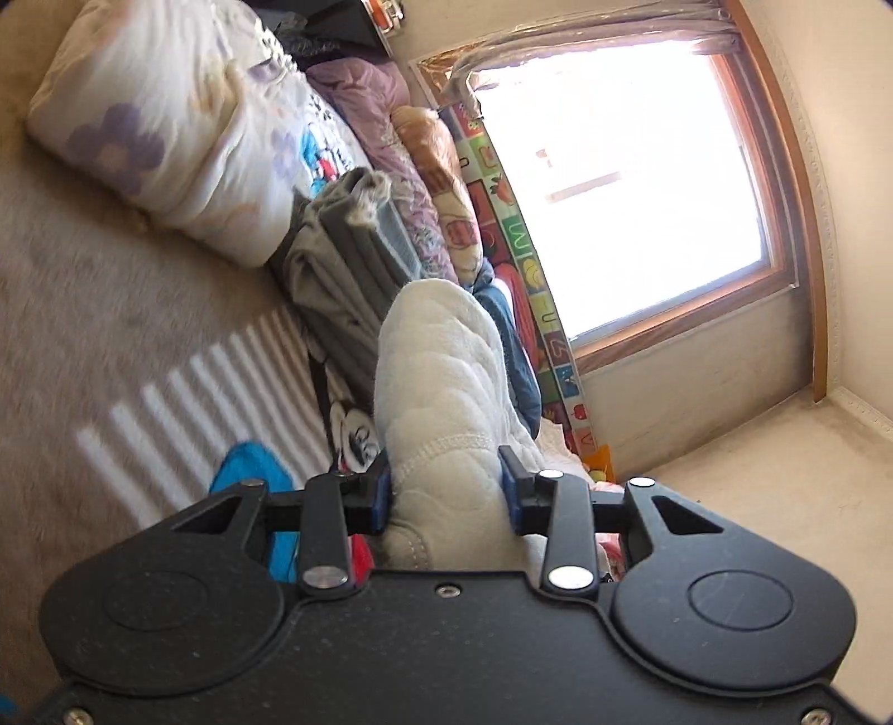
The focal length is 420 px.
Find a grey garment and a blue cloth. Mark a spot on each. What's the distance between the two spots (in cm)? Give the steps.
Grey garment: at (345, 257), depth ~ 33.9 cm
Blue cloth: at (522, 381), depth ~ 135.9 cm
Offset across the image ~ 36.7 cm
Depth offset = 135.9 - 33.9 = 102.0 cm
Straight-line distance = sqrt(offset across the image**2 + depth offset**2) = sqrt(36.7**2 + 102.0**2) = 108.4 cm
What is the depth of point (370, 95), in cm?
105.3
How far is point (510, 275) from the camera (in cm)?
155.8
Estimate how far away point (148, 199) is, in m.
0.176
